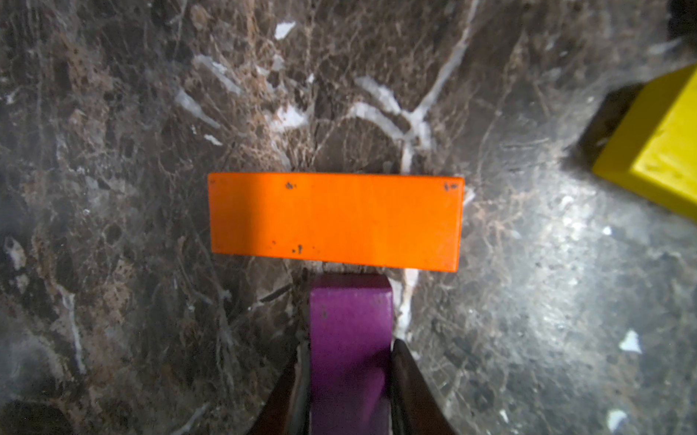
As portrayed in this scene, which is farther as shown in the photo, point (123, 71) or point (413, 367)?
point (123, 71)

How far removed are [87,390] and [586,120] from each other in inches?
9.97

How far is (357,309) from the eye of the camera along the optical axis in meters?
0.086

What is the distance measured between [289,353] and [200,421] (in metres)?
0.062

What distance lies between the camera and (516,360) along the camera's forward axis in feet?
0.317

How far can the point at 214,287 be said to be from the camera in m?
0.113

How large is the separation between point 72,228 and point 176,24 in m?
0.105

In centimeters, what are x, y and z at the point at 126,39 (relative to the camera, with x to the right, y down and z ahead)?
(-9.5, -7.1, 10.3)

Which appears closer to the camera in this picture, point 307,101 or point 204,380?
point 307,101

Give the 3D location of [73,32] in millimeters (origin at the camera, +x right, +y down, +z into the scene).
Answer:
(-122, -77, 106)

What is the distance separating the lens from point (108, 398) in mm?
132

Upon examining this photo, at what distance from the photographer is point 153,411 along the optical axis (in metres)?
0.129

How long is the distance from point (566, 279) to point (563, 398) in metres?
0.043

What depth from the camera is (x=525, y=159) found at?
3.39 inches

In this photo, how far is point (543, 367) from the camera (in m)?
0.095

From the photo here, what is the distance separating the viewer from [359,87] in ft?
0.297

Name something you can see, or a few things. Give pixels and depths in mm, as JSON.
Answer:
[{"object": "orange block", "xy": [336, 221], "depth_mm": 84}, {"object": "purple block", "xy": [350, 313], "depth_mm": 86}]

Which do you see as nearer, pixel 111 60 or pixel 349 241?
pixel 349 241
